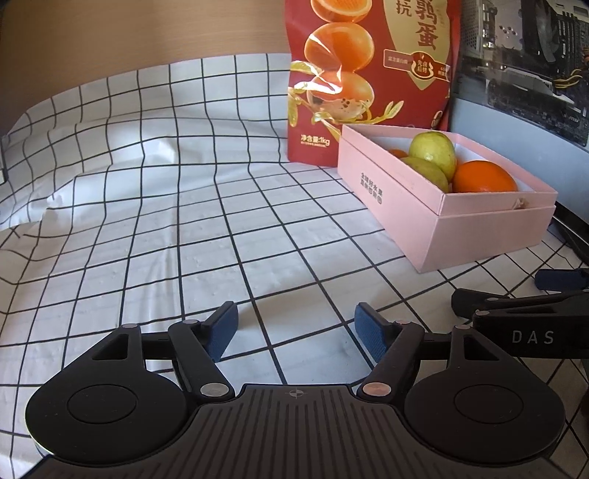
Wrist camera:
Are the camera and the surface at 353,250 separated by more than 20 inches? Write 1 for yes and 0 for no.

0

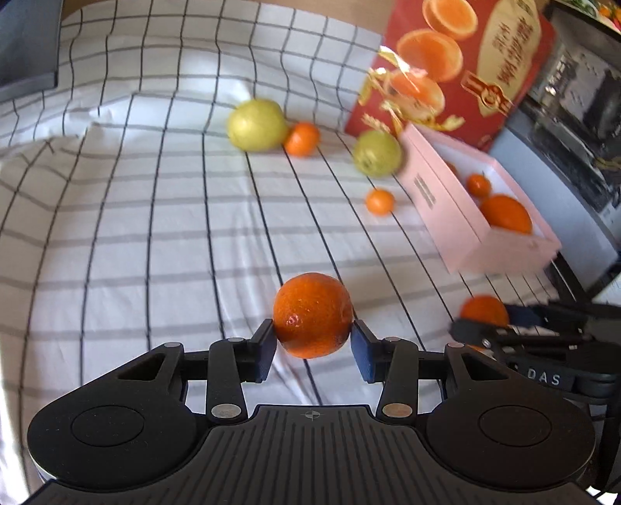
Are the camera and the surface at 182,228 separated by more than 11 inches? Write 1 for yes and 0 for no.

0

